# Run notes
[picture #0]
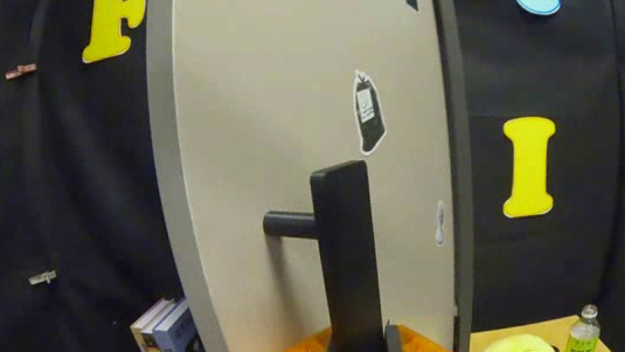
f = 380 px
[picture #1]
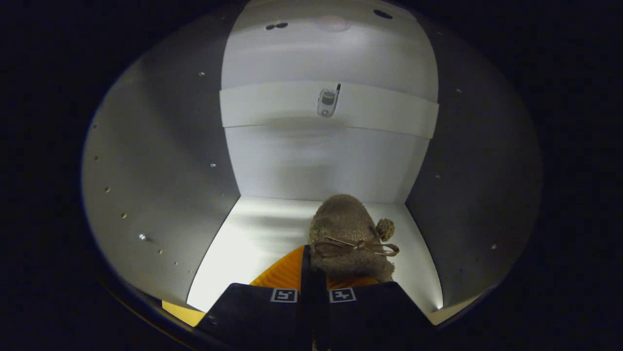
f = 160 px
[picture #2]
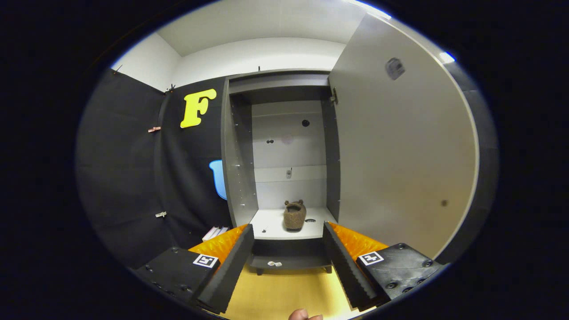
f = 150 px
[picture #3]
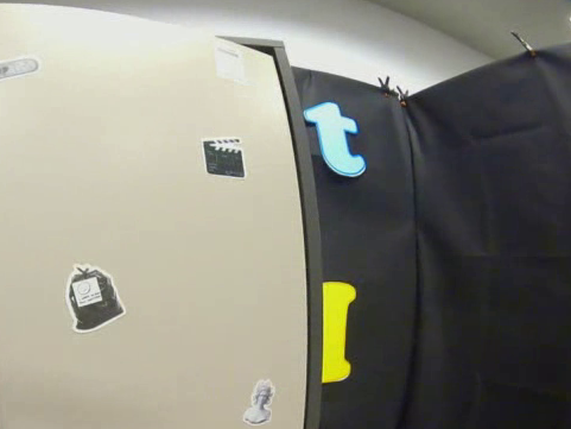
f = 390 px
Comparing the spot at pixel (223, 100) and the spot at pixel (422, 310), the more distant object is the spot at pixel (422, 310).
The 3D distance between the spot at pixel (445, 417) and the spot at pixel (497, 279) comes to 50 cm.
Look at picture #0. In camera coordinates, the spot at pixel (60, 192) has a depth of 89 cm.
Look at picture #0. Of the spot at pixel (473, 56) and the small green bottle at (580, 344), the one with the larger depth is the spot at pixel (473, 56).
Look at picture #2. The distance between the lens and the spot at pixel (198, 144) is 73 cm.
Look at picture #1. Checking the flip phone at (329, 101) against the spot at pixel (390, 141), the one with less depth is the flip phone at (329, 101).
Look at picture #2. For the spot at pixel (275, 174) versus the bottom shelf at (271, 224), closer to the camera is the bottom shelf at (271, 224).
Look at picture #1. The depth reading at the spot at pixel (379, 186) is 28 cm.
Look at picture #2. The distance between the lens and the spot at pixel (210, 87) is 70 cm.
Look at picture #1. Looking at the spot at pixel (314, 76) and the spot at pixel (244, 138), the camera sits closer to the spot at pixel (314, 76).
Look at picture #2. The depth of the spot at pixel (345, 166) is 41 cm.
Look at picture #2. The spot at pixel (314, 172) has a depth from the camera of 69 cm.
